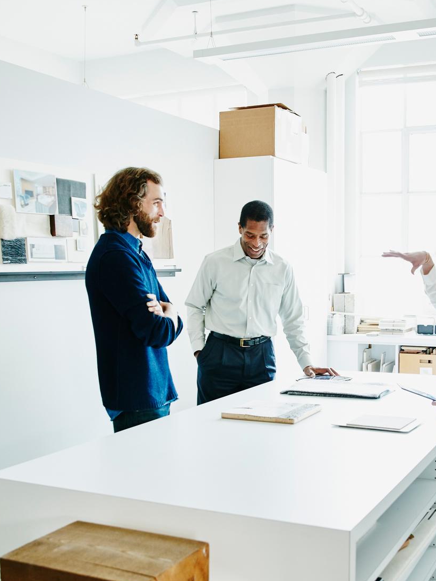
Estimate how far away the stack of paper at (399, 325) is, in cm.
584.8
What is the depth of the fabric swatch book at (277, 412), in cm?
251.0
